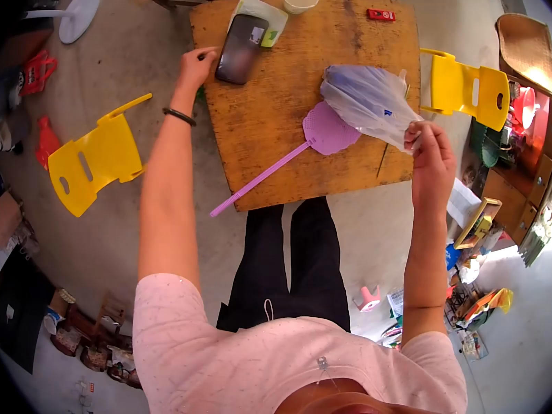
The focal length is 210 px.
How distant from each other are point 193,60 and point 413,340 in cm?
62.0

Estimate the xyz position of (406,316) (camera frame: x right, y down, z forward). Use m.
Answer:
(0.247, 0.214, 0.312)

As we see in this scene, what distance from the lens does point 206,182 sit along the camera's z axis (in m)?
1.16

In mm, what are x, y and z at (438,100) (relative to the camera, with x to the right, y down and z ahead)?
(755, -500, 681)

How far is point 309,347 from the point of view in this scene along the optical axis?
8.41 inches

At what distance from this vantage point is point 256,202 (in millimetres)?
631

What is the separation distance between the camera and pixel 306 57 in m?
0.41

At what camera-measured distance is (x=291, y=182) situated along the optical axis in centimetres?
60.6

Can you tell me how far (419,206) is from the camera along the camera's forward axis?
0.25 m

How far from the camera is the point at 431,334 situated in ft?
0.69

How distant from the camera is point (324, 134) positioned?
52.1 centimetres

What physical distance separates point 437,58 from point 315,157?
2.660 ft

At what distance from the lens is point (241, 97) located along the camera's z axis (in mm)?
458

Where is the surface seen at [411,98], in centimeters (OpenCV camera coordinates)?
(38.7, -31.4, 46.2)

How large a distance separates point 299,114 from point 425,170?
1.165 ft

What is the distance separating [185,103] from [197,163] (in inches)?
32.65

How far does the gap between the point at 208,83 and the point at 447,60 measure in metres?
1.03
